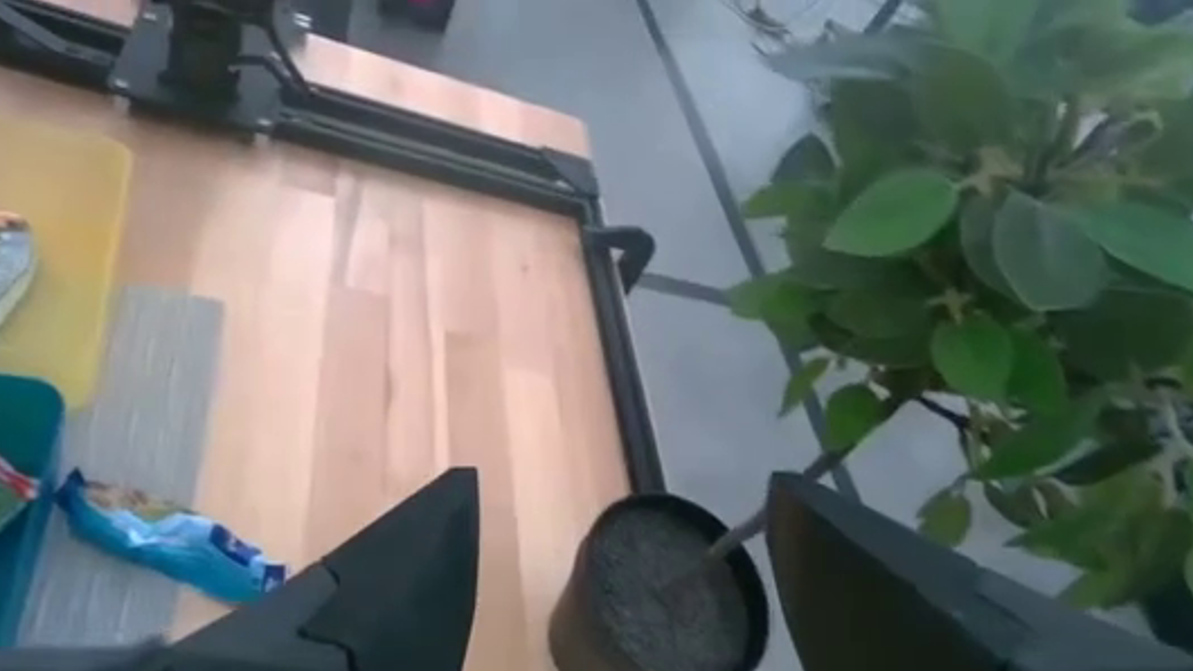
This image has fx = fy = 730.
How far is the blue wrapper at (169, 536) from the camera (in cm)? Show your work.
True size ≈ 3.3 cm
Edge pixels: (156, 569), (182, 509)
Size in pixels = √((182 - 156)² + (569 - 509)²) = 65 px
Distance from the camera = focal length · true size / size in pixels = 730 · 3.3 / 65 = 37.1 cm
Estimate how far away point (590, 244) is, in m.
0.710
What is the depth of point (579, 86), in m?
2.626
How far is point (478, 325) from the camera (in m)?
0.604
